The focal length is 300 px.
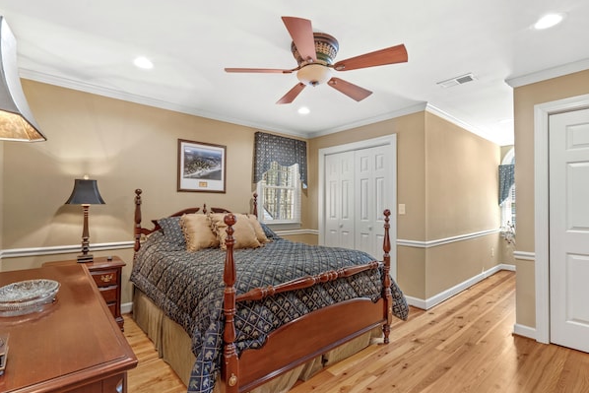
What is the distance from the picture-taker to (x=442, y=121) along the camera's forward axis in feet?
12.7

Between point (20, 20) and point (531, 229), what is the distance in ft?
14.5

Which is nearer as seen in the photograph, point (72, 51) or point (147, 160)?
point (72, 51)

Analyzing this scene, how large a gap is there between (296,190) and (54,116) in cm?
325

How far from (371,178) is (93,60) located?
3.37 m

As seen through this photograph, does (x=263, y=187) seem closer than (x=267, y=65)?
No

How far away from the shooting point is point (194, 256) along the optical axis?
2559 mm

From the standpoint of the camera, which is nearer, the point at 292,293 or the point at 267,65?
the point at 292,293

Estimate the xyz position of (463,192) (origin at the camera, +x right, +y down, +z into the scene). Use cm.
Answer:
(248, -6, 432)

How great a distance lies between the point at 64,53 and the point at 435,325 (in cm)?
422

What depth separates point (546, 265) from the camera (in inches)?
106

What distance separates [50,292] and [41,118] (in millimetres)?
2493

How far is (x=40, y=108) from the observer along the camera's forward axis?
283 cm

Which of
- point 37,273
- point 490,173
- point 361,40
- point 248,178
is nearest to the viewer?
point 37,273

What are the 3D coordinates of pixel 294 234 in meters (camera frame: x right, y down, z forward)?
(-0.01, 0.63, 4.87)

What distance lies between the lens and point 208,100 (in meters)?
3.52

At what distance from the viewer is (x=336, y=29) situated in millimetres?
2068

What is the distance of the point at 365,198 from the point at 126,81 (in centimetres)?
320

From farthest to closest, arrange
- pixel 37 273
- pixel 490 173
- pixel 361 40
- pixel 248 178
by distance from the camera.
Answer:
pixel 490 173 > pixel 248 178 > pixel 361 40 > pixel 37 273

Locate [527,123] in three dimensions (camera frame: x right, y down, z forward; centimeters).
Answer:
(223, -70, 283)

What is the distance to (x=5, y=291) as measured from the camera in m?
1.19

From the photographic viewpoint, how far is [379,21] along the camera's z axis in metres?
1.99

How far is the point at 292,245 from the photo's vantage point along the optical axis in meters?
3.17
